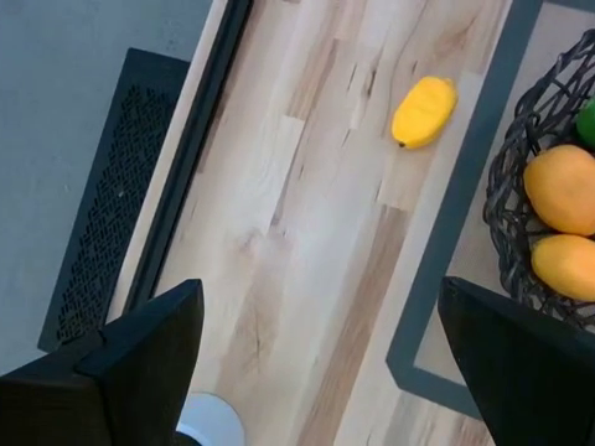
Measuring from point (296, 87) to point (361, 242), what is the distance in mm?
174

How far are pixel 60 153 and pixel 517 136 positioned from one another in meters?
1.484

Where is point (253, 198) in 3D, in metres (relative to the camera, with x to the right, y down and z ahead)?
(-0.046, -0.025, 0.419)

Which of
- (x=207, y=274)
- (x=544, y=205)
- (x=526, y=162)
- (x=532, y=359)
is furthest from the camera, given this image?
(x=207, y=274)

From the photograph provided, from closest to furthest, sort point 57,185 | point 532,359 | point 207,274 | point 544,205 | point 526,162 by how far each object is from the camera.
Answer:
point 532,359
point 544,205
point 526,162
point 207,274
point 57,185

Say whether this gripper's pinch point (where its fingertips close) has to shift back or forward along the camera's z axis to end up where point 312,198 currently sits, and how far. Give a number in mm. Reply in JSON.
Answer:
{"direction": "forward", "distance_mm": 301}

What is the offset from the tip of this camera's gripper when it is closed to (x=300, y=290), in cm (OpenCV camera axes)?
(-0.4, 4.8, 29.7)

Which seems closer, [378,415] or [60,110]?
[378,415]

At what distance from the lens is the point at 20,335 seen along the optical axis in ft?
4.423

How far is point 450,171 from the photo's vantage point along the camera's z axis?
1.296ft

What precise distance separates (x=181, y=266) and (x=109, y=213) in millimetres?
376

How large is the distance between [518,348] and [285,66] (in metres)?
0.399

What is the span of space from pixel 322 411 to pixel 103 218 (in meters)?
0.539

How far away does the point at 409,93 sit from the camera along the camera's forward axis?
0.366 metres

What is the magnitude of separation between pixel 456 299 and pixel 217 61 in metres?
0.392

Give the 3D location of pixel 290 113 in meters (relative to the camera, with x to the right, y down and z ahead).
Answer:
(-0.007, -0.114, 0.419)

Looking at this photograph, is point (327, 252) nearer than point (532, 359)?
No

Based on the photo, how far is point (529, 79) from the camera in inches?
15.37

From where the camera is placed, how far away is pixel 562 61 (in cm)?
28.4

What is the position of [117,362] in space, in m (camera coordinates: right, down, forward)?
(-0.029, 0.022, 0.062)

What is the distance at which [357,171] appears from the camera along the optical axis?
407 mm

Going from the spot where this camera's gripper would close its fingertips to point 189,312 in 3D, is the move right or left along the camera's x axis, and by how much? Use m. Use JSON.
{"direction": "left", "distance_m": 0.031}

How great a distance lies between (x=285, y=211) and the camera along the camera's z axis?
0.414 metres

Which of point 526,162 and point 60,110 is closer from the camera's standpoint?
point 526,162

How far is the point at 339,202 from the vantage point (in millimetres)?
407

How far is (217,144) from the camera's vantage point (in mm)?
428

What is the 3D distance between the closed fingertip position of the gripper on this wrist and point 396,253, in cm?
30.1
